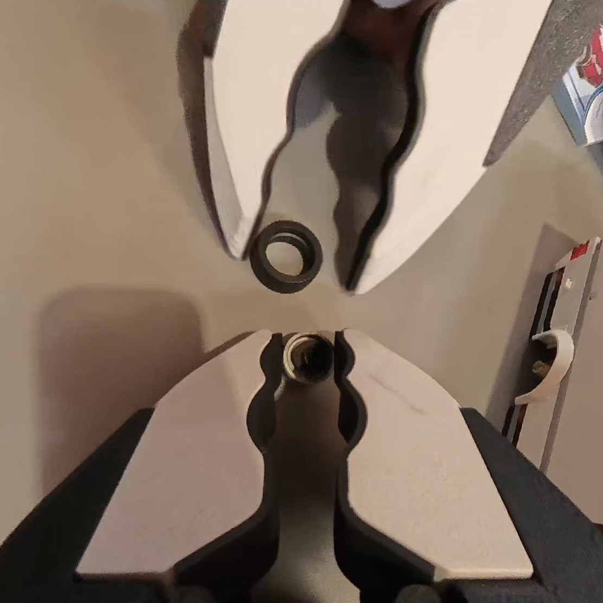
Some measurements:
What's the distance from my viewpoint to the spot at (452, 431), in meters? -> 0.085 m.
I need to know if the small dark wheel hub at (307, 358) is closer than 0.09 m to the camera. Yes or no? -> No.
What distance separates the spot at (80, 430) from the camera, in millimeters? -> 126 mm.
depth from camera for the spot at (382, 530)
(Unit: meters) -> 0.064 m.
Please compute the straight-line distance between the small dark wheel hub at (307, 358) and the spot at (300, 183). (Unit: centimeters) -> 7.1 cm.
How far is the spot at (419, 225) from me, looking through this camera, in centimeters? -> 13.9 cm.
